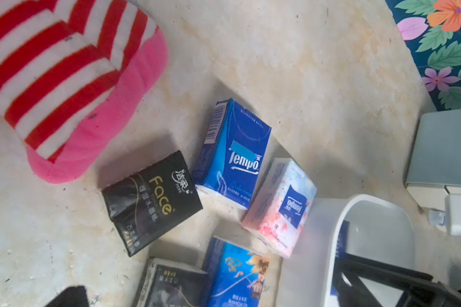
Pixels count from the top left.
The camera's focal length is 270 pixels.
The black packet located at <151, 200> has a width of 2.4 inches.
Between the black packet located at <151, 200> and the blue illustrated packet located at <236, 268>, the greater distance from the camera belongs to the blue illustrated packet.
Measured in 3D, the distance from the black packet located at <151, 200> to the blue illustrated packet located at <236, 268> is 3.5 inches.
